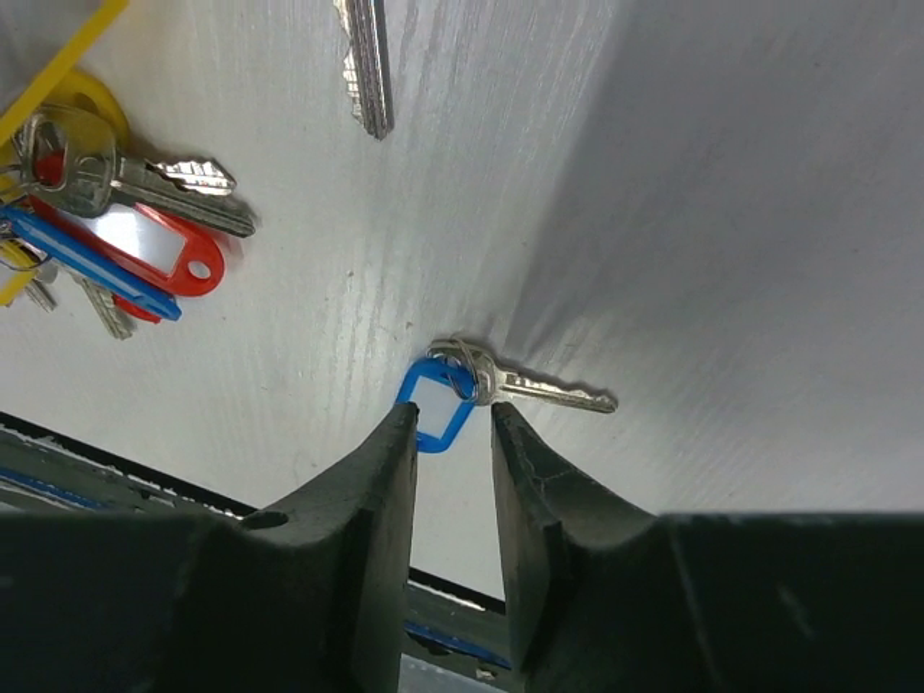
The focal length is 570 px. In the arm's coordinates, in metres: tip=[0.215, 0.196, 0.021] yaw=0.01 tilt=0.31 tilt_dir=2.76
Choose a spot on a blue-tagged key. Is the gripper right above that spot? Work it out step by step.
Blue-tagged key: at (428, 389)
Spot straight below the gripper: (463, 391)
Offset right in the image ~ -0.012 m
Offset up in the image ~ -0.010 m
Image right, in the arm's axes = (cos(yaw), sin(yaw)) = (cos(0.01), sin(0.01)) = (1.000, 0.010)
Image up, in the arm's axes = (-sin(yaw), cos(yaw)) = (-0.010, 1.000)
Move = offset right * image right + offset up * image up = -0.012 * (1.000, 0.010) + (-0.010) * (-0.010, 1.000) = (-0.012, -0.010) m
Goal = tip + move = (0.215, 0.196) + (-0.012, -0.010) = (0.203, 0.186) m
Length of the move = sqrt((-0.012)**2 + (-0.010)**2) = 0.016 m
Lined up (within 0.02 m)? 0.016 < 0.02, so yes
